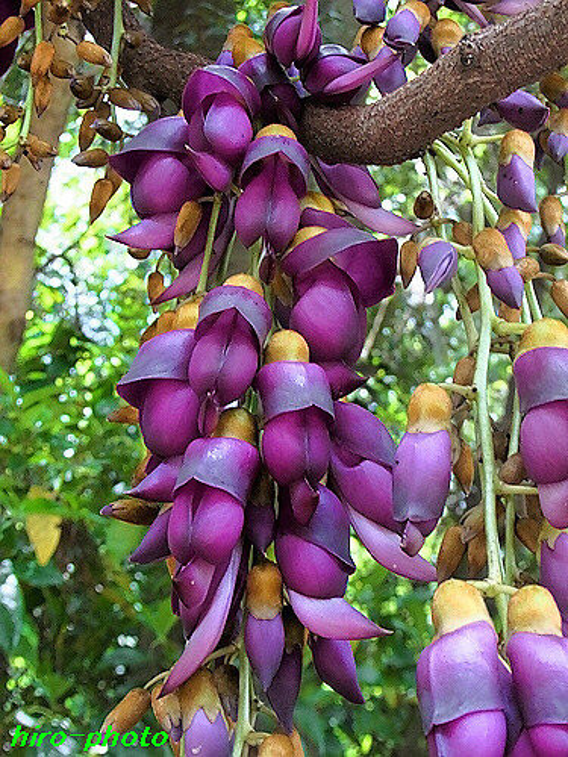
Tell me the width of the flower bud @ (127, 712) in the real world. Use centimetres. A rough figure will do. 1 centimeter.
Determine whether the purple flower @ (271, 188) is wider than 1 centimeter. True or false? True.
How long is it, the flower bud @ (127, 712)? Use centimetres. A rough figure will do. 2 centimeters.
